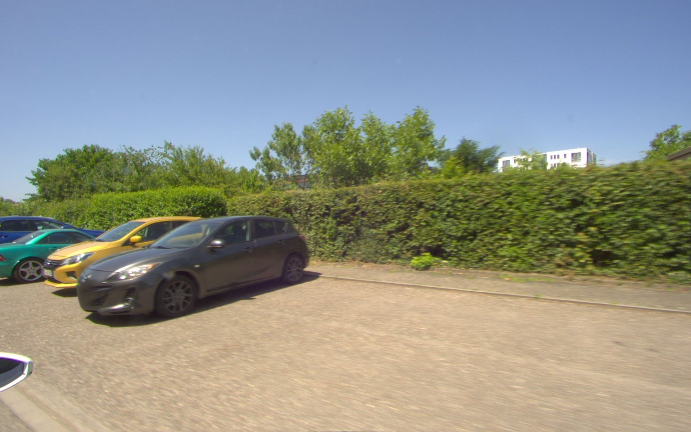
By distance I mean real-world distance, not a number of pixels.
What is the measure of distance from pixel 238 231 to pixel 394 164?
4883 millimetres

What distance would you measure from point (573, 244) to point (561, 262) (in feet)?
1.41

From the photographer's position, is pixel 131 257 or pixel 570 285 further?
pixel 570 285

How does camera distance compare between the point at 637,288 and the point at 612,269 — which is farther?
the point at 612,269

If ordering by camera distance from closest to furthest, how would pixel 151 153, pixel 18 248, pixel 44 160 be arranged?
pixel 18 248 < pixel 151 153 < pixel 44 160

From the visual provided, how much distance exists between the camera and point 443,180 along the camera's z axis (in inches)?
326

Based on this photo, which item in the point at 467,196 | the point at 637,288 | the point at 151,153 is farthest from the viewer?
the point at 151,153

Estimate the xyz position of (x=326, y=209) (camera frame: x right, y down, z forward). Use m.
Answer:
(-0.55, -0.37, 10.26)

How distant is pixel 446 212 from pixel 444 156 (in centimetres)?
206

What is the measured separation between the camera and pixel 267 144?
12.9 meters

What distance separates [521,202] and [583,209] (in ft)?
3.53

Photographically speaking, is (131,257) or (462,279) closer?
(131,257)

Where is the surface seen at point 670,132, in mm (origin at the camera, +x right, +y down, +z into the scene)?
(23606, -6289, 25700)

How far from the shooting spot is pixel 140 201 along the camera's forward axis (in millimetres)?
15063

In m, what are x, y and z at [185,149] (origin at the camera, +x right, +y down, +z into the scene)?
(-9.90, -4.33, 21.78)

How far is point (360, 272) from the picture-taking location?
337 inches

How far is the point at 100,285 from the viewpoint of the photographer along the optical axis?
5.03 m

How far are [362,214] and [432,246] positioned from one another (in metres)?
2.95

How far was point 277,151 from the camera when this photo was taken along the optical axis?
12813 millimetres

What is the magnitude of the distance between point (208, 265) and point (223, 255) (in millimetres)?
341

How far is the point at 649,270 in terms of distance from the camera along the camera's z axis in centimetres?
631

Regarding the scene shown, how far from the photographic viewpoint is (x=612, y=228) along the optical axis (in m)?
6.52

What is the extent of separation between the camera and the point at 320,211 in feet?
33.8
